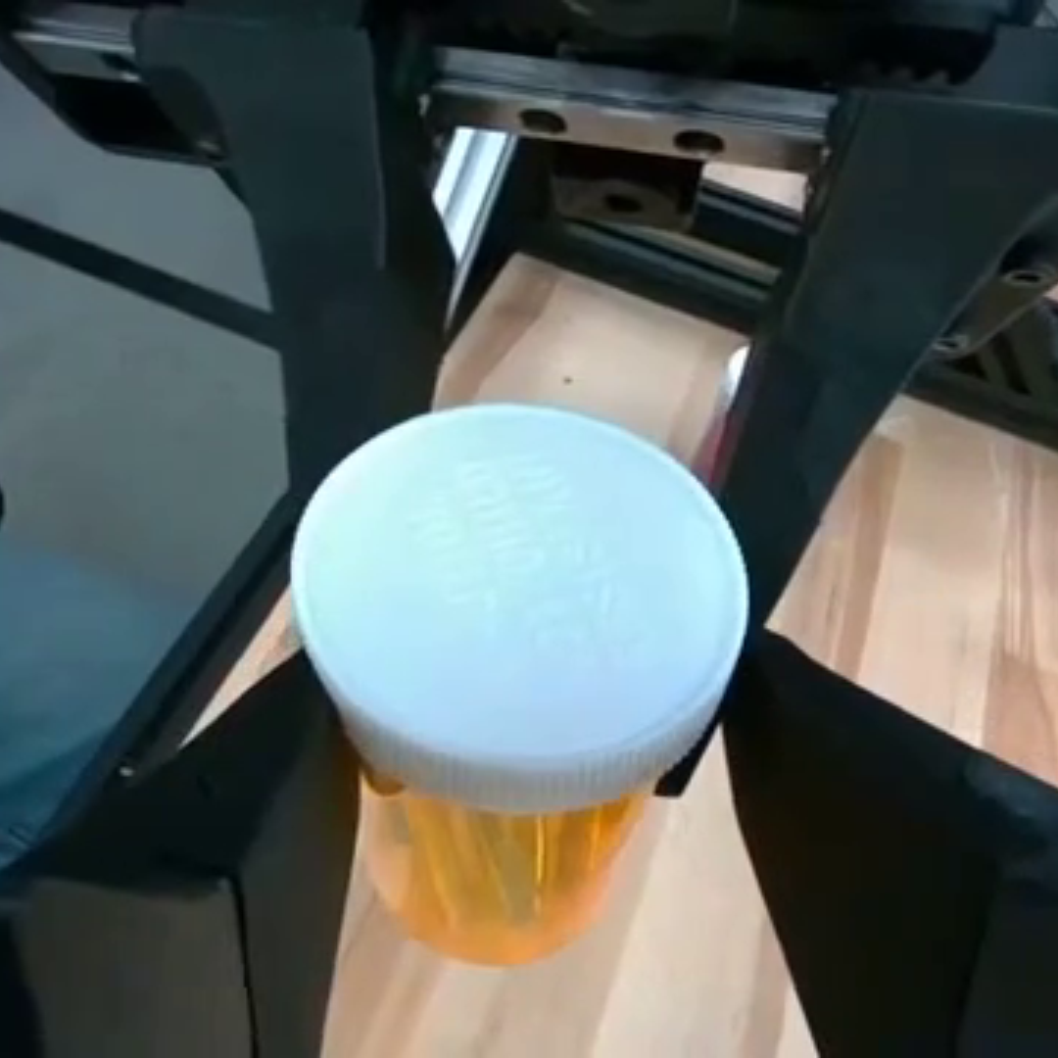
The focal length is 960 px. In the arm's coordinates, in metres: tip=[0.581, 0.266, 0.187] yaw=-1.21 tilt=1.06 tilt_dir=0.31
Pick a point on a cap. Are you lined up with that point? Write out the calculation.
Cap: pixel (521, 577)
Going straight down, the gripper lands at: (564, 684)
Offset right in the picture ≈ -0.008 m
Offset up in the picture ≈ -0.002 m
Picture right, in the arm's axes = (cos(yaw), sin(yaw)) = (cos(-1.21), sin(-1.21)) = (0.353, -0.936)
Picture up, in the arm's axes = (-sin(yaw), cos(yaw)) = (0.936, 0.353)
Move = offset right × picture right + offset up × picture up = -0.008 × (0.353, -0.936) + (-0.002) × (0.936, 0.353) = (-0.005, 0.007) m
Target = tip + move = (0.581, 0.266) + (-0.005, 0.007) = (0.576, 0.273) m
Length of the move = √((-0.005)² + 0.007²) = 0.009 m
Lined up (within 0.02 m)? 0.009 < 0.02, so yes
